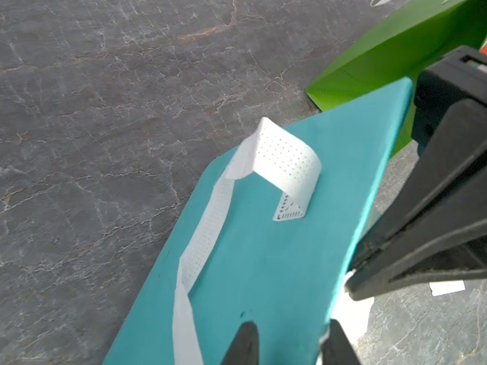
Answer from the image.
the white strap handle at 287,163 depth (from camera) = 0.120 m
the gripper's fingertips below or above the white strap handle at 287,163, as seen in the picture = below
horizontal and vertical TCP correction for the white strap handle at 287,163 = 0.002 m right, 0.038 m up
